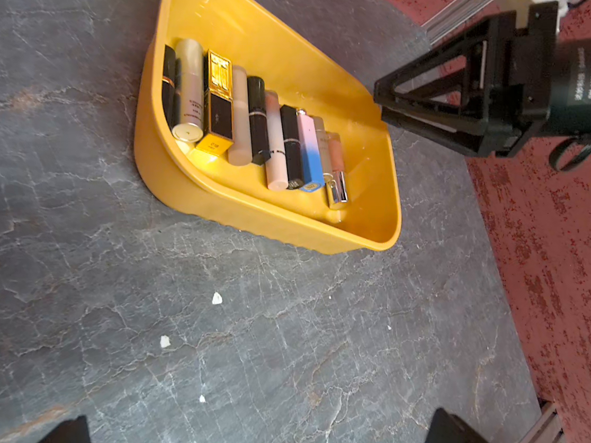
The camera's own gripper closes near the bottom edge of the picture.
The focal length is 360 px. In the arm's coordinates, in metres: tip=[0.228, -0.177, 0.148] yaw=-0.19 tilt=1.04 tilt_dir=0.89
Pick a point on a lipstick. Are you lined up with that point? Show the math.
Lipstick: at (275, 135)
Spot straight below the gripper: (99, 413)
Error right in the image: about 0.112 m
Error up in the image: about 0.211 m
Image right, in the arm's axes = (cos(yaw), sin(yaw)) = (cos(-0.19), sin(-0.19)) = (0.982, -0.189)
Image up, in the arm's axes = (-sin(yaw), cos(yaw)) = (0.189, 0.982)
Move = error right * image right + error up * image up = 0.112 * (0.982, -0.189) + 0.211 * (0.189, 0.982) = (0.150, 0.186) m
Goal = tip + move = (0.228, -0.177) + (0.150, 0.186) = (0.378, 0.009) m
Distance to move = sqrt(0.150^2 + 0.186^2) = 0.239 m
Lined up (within 0.02 m)? 0.239 >= 0.02, so no
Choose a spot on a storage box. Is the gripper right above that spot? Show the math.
Storage box: at (208, 11)
Spot straight below the gripper: (99, 413)
Error right in the image: about 0.024 m
Error up in the image: about 0.263 m
Image right, in the arm's axes = (cos(yaw), sin(yaw)) = (cos(-0.19), sin(-0.19)) = (0.982, -0.189)
Image up, in the arm's axes = (-sin(yaw), cos(yaw)) = (0.189, 0.982)
Move = error right * image right + error up * image up = 0.024 * (0.982, -0.189) + 0.263 * (0.189, 0.982) = (0.073, 0.254) m
Goal = tip + move = (0.228, -0.177) + (0.073, 0.254) = (0.301, 0.077) m
Distance to move = sqrt(0.073^2 + 0.254^2) = 0.264 m
Lined up (within 0.02 m)? 0.264 >= 0.02, so no
